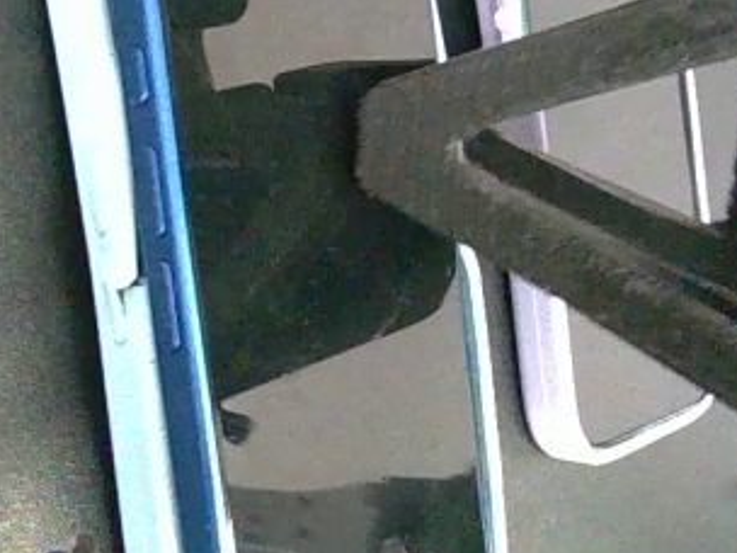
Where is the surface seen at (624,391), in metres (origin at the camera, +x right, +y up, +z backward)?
(0.056, -0.025, -0.220)

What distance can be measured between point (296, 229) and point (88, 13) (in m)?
0.041

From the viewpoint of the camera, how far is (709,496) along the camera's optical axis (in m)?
0.279

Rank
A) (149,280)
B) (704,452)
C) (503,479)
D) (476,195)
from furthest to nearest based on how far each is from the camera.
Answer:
(704,452), (503,479), (476,195), (149,280)

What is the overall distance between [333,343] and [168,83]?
0.046 m

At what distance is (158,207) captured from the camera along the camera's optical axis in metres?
0.115

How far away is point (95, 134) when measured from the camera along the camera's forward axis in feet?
0.386

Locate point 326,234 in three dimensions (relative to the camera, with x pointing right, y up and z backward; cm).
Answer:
(-0.6, 0.6, -14.0)

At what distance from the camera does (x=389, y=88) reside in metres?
0.145

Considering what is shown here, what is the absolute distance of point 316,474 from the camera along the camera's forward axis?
136 mm

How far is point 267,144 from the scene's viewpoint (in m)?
0.130

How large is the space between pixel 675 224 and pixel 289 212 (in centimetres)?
5.9

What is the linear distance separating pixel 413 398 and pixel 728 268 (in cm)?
5.1

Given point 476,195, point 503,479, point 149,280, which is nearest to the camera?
point 149,280

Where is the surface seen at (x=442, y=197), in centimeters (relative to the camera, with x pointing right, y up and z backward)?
(1.0, 1.2, -14.4)

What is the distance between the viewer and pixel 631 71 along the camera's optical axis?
12.9cm

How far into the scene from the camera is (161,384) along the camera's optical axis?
119 mm

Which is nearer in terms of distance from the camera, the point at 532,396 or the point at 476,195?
the point at 476,195

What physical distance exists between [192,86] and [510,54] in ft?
0.150

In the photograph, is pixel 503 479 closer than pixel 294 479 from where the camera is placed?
No

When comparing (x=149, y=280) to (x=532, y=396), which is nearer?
(x=149, y=280)

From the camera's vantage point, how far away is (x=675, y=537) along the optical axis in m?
0.261
